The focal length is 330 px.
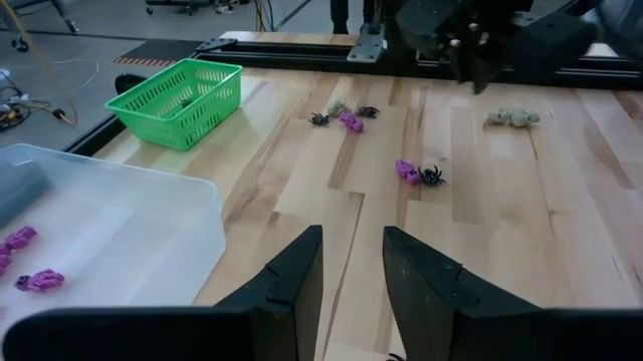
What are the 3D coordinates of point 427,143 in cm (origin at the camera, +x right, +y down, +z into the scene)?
(12.6, -4.8, 39.7)

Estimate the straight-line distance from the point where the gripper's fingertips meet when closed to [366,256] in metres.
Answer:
0.184

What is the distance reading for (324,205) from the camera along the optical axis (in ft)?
1.096

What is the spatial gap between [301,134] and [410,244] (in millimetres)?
352

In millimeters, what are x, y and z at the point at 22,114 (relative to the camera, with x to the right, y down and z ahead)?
(-2133, -486, 2277)

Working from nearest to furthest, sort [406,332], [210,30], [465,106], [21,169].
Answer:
1. [406,332]
2. [21,169]
3. [465,106]
4. [210,30]

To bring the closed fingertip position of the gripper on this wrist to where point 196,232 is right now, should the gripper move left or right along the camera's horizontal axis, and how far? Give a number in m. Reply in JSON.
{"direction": "left", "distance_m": 0.106}

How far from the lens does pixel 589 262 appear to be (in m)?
0.268

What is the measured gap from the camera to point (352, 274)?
27.4cm

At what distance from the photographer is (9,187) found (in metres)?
0.334

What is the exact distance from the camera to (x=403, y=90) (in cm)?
49.6

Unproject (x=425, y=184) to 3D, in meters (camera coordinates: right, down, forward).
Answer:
(0.108, 0.001, 0.347)

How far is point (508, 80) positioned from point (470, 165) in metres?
0.219

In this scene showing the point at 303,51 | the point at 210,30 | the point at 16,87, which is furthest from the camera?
the point at 210,30

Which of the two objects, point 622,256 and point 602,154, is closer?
point 622,256

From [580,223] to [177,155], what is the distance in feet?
1.450

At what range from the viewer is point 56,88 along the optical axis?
257.7cm

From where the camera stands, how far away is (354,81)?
52.8cm

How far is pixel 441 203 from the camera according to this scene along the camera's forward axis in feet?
1.072

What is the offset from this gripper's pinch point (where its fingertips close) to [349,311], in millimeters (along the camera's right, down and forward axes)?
(9, 80, 141)

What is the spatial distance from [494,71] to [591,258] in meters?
0.193

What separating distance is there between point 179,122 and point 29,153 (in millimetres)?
147

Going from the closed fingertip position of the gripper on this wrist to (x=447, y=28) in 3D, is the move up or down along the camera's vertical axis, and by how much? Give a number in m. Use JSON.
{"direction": "up", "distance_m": 0.146}

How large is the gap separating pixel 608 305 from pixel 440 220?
135mm

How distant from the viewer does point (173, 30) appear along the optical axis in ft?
11.112

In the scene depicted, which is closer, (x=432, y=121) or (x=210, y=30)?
(x=432, y=121)

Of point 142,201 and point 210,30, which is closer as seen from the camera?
point 142,201
